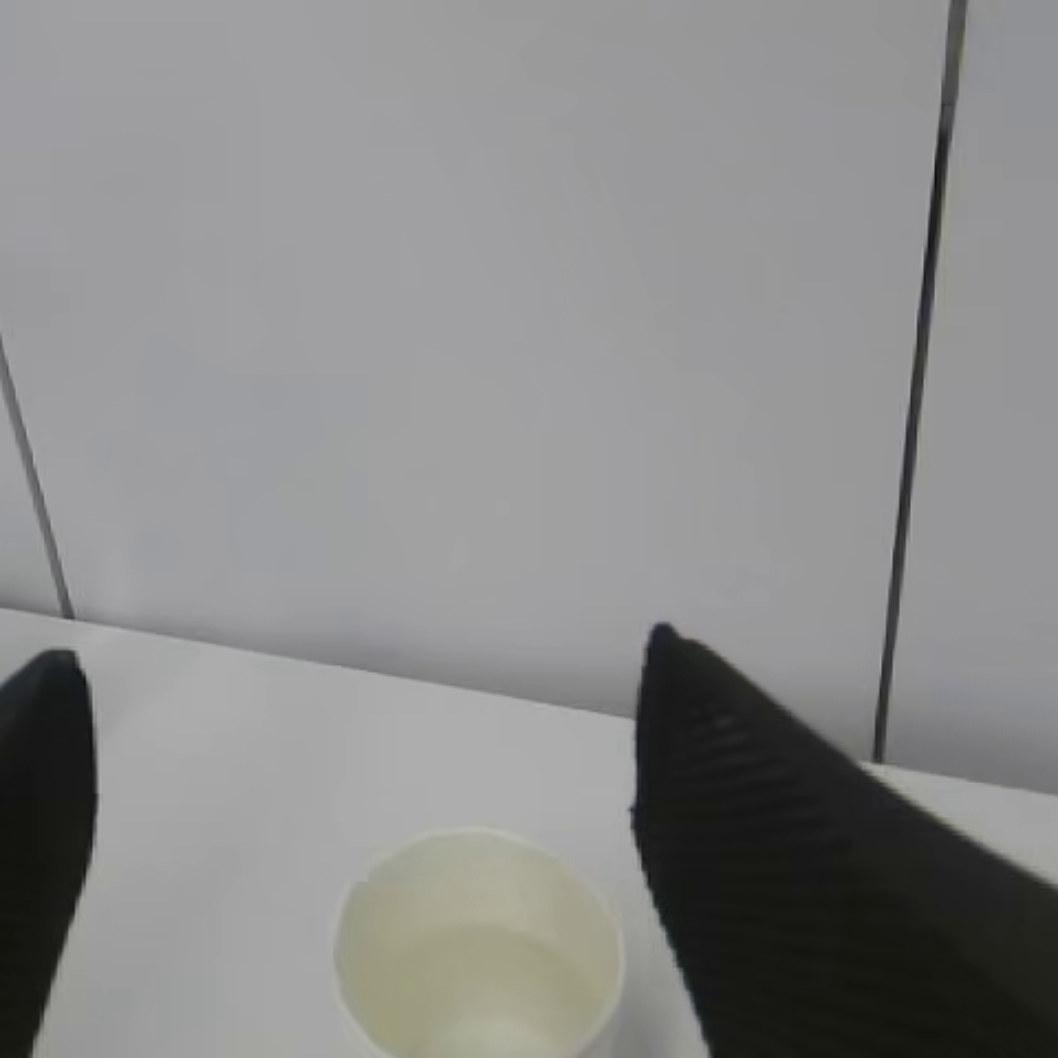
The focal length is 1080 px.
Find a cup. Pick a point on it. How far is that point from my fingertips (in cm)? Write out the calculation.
Where the fingertips would meet: pixel (363, 716), depth ≈ 12.1 cm
Cup: pixel (479, 948), depth ≈ 31.3 cm
Forward = object depth − fingertip depth = 31.3 − 12.1 = 19.2 cm
Right of the fingertips ≈ 3.2 cm
Down from the fingertips ≈ 10.7 cm
Total distance = √(forward² + right² + down²) = √(19.2² + 3.2² + 10.7²) = 22.2 cm
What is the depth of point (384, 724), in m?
0.477
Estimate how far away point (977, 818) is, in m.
0.389
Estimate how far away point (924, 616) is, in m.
0.405
